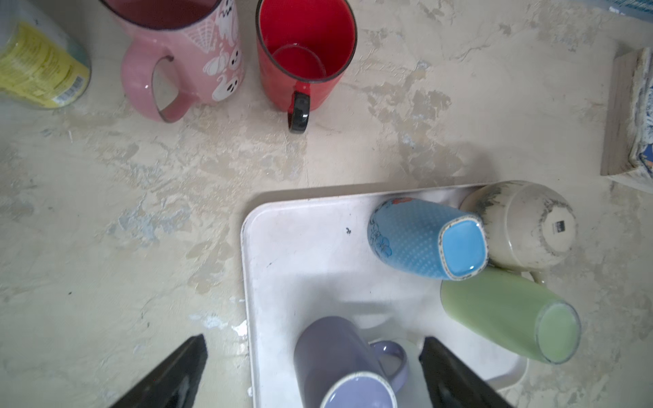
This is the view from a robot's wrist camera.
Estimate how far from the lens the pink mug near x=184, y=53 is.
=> Roughly 16.3 cm
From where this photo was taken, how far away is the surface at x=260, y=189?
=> Roughly 26.7 cm
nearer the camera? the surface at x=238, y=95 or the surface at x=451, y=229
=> The surface at x=451, y=229
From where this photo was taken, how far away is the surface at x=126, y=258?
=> Roughly 23.8 cm
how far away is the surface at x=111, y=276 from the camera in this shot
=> Roughly 23.5 cm
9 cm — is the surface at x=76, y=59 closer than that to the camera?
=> Nope
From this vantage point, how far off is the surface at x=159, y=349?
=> Roughly 24.2 cm
